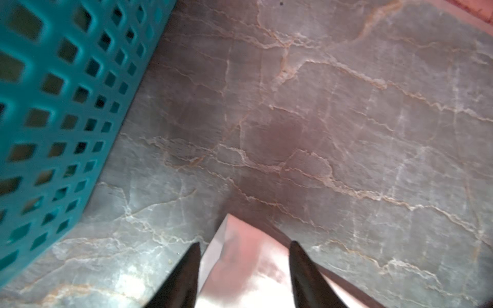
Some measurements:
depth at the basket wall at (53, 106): 0.057 metres.
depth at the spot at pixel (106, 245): 0.111 metres.
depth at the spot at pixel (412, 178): 0.117 metres.
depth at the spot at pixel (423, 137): 0.118 metres.
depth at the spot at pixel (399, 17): 0.120 metres.
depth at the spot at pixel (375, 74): 0.118 metres.
